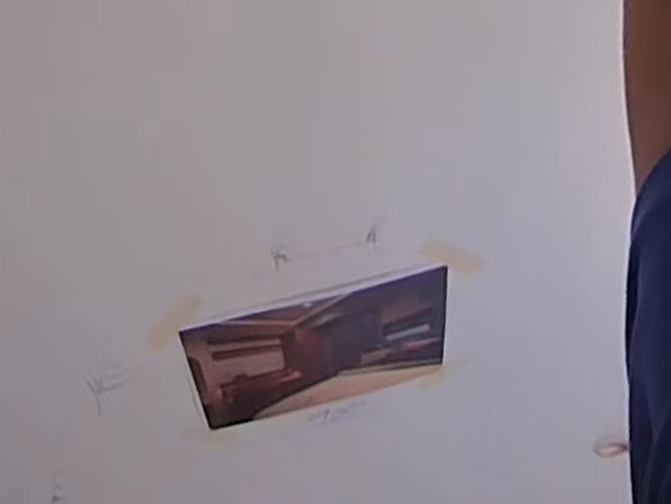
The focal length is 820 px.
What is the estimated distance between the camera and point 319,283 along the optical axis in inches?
32.50

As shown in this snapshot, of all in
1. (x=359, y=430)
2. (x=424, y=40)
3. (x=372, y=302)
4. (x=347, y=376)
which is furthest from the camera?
(x=359, y=430)

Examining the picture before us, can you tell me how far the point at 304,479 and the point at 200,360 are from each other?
30.4 centimetres

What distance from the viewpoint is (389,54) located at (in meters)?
0.770

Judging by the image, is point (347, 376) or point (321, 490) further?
point (321, 490)

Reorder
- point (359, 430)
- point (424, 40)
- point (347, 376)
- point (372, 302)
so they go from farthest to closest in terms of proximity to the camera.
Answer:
1. point (359, 430)
2. point (347, 376)
3. point (372, 302)
4. point (424, 40)

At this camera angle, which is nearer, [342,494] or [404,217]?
[404,217]

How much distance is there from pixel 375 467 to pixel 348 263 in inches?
14.75

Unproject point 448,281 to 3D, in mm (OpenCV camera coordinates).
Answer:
(122, 32, 888)

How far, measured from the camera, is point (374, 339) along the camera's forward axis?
3.025ft

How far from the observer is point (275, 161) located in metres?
0.778

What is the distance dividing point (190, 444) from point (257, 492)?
4.56 inches

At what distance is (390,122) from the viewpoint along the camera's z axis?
31.02 inches

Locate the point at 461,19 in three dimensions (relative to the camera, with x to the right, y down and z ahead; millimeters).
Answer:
(121, -223, 789)

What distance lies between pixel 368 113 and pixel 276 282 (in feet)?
0.613

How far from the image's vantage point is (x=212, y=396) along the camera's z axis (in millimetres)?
919

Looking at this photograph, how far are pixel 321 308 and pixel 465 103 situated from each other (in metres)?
0.254

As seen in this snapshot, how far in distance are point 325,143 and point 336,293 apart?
0.525 ft

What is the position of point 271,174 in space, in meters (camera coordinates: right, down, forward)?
(-0.061, -0.074, 0.782)

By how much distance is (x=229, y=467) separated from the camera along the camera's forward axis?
1.074m

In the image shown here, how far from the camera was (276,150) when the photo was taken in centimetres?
77.5

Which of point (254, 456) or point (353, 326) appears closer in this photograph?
point (353, 326)

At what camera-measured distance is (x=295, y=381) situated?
0.948m
